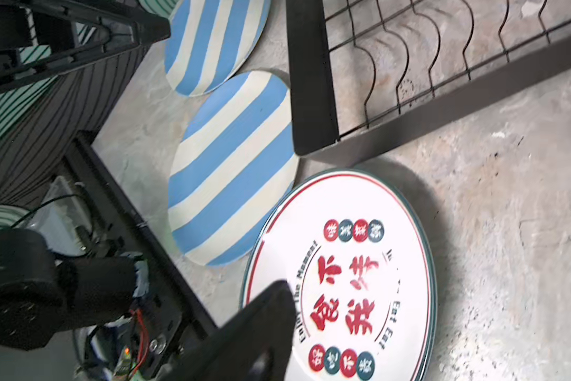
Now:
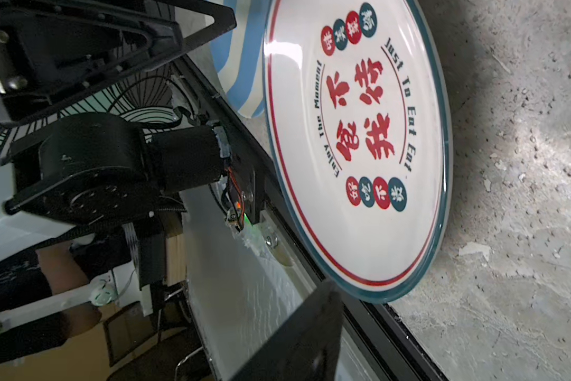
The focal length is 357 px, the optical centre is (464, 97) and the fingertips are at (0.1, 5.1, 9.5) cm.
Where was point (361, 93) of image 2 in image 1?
[352, 279]
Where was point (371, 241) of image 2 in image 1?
out of view
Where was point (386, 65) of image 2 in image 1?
[383, 266]
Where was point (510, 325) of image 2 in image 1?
out of view
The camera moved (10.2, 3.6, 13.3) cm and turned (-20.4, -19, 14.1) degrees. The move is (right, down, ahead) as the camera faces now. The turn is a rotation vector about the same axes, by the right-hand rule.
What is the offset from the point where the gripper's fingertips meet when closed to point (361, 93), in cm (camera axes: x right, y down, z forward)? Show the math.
Match in image 1: (352, 279)
Lens distortion: small
Corrected for the turn = (352, 279) rotated by (20.4, 19, -14.1) degrees = (506, 141)
Disparity in x = 506 - 361 = 145 px
Pixels from centre = 506 - 464 = 42 px
Depth = (focal length · move right - pixels from centre · move ahead) / disparity = (357 · 10.2 - 42 · 13.3) / 145 = (3641.4 - 558.6) / 145 = 3082.8 / 145 = 21.3 cm
Right of the camera = (x - centre x) · depth / focal length = (361 - 464) · 21.3 / 357 = -6.1 cm
Down from the camera = (y - centre y) · depth / focal length = (93 - 97) · 21.3 / 357 = -0.2 cm
From the fingertips = (right, down, depth) - fingertips = (-6.1, -0.2, 21.3) - (0.1, 5.1, 9.5) = (-6.2, -5.3, 11.8) cm
Between the fingers? no
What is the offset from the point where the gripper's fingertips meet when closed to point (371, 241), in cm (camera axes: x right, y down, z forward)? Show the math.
Match in image 1: out of view, so can't triangulate
Depth ≈ 21.7 cm
Right of the camera ≈ -5.7 cm
Down from the camera ≈ 8.2 cm
From the fingertips = (right, down, depth) - fingertips = (-5.7, 8.2, 21.7) - (0.1, 5.1, 9.5) = (-5.8, 3.1, 12.2) cm
Between the fingers? no
